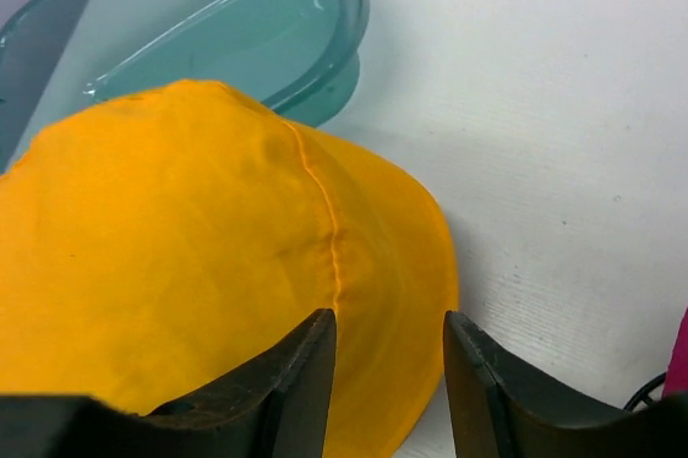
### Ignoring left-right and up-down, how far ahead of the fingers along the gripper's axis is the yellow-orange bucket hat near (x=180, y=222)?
~2.6 centimeters

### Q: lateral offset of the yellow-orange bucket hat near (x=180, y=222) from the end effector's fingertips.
6.5 centimeters left

